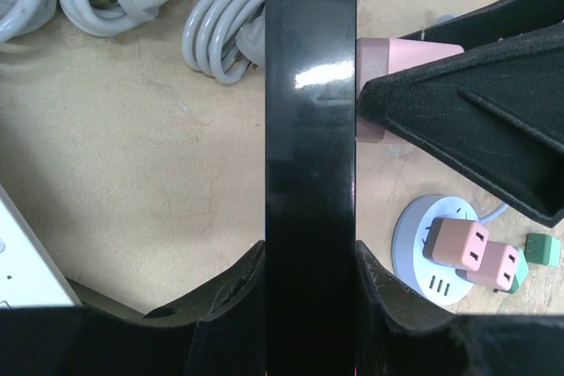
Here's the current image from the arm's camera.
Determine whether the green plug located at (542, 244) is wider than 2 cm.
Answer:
yes
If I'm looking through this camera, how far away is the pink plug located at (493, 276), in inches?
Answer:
11.9
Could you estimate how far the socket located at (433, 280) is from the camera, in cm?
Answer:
32.1
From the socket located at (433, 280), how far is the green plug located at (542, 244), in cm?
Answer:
23.2
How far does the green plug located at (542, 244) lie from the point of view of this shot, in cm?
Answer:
45.4
